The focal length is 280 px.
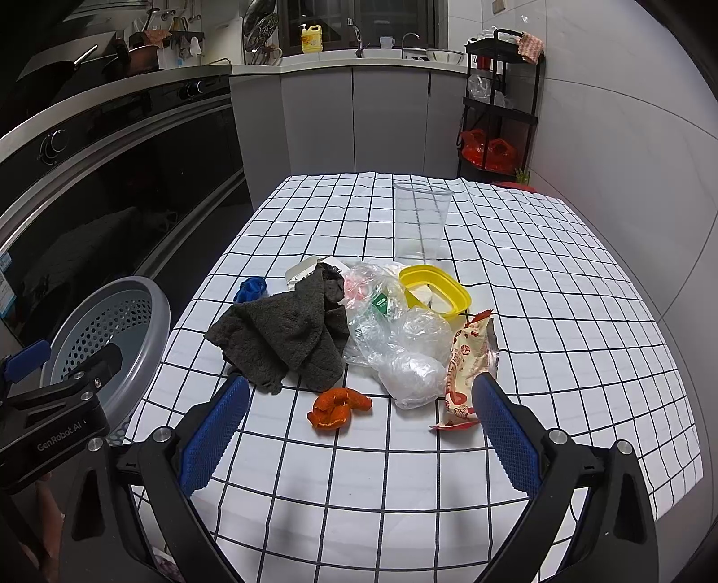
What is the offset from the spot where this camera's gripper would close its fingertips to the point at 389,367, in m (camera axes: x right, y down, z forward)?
(0.021, 0.009, 0.076)

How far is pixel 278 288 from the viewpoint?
31.3 centimetres

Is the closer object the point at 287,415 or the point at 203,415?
the point at 203,415

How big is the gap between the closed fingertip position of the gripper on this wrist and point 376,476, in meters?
0.097

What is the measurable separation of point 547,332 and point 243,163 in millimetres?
1029

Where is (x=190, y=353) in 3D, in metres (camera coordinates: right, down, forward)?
(-0.178, 0.049, 0.247)

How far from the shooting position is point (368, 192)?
496 mm

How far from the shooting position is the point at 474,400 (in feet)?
0.355

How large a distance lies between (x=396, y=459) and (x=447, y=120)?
54.87 inches

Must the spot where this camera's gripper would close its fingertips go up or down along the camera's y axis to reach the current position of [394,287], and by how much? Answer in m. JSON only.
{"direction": "up", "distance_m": 0.054}

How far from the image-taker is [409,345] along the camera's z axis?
0.213 metres

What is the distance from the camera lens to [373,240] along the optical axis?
379mm

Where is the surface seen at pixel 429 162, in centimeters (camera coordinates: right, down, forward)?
(35.3, -73.3, 123.8)

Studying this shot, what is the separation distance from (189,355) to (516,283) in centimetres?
39.1

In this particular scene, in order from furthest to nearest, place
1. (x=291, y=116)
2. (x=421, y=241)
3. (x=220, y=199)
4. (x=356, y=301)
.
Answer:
1. (x=291, y=116)
2. (x=220, y=199)
3. (x=421, y=241)
4. (x=356, y=301)

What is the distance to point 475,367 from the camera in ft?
0.717

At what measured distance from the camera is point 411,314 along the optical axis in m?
0.227

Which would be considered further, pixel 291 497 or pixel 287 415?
pixel 287 415

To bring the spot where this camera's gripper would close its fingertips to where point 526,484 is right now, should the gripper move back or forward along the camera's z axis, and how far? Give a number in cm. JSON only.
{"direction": "back", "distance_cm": 7.3}

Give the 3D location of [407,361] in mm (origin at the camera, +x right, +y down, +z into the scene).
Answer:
(35, 41, 202)

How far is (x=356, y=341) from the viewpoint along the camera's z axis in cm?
22.7

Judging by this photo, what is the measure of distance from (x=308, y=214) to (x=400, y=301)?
10.73 inches

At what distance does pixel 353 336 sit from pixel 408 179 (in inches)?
17.43

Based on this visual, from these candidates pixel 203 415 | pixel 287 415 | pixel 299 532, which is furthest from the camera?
pixel 287 415

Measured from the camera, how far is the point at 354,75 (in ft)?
3.092

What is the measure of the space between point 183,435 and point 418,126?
56.05 inches
